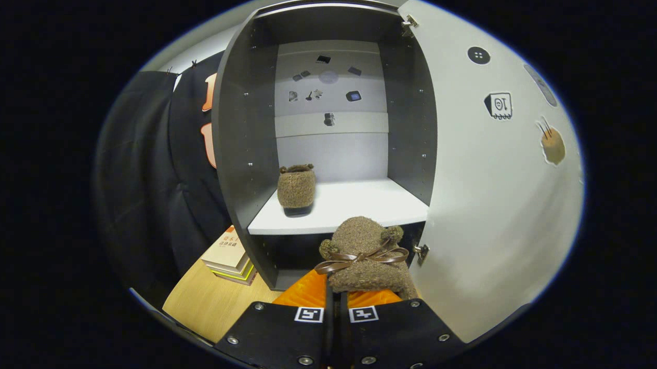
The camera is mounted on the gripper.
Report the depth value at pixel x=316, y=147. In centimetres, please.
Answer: 48.6 centimetres
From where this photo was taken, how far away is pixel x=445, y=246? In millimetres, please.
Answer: 201 millimetres
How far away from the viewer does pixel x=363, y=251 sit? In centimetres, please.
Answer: 11.9 centimetres
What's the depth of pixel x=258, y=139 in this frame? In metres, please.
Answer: 0.332 metres
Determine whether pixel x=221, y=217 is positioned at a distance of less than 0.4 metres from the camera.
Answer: No
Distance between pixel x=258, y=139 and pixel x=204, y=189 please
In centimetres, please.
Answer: 64.1 centimetres
